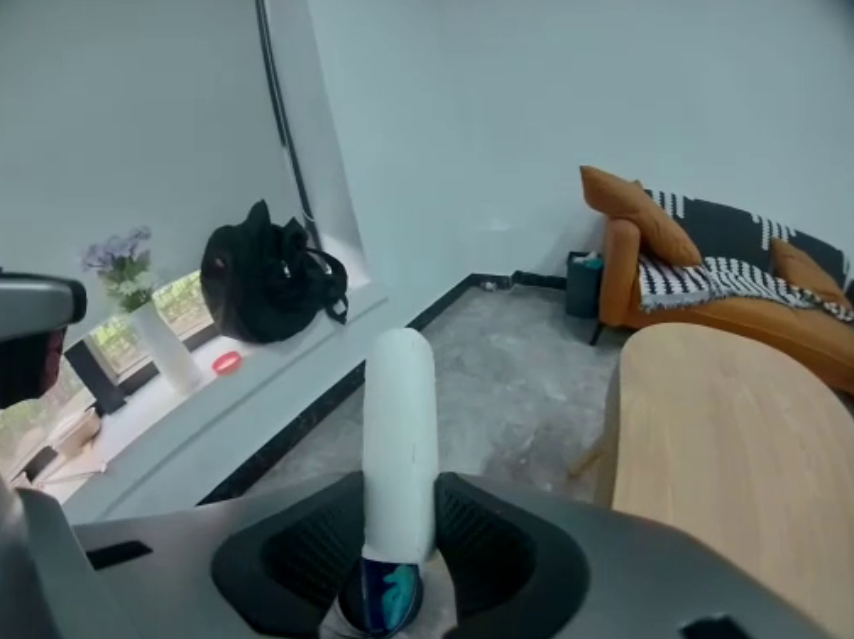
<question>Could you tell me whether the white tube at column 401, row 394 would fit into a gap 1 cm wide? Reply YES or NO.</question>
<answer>NO.</answer>
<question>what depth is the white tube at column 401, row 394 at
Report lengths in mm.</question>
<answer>111 mm.</answer>
